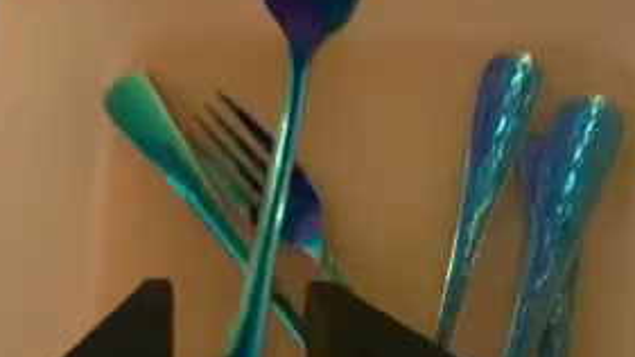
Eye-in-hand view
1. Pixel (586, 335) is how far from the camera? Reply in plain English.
From where the picture was taken, pixel (586, 335) is about 0.226 m away.
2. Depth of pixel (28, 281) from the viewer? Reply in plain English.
Looking through the camera, pixel (28, 281) is about 0.250 m away.
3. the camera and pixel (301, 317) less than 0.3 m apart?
Yes.
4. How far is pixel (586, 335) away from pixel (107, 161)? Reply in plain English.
The Euclidean distance from pixel (586, 335) to pixel (107, 161) measures 0.158 m.
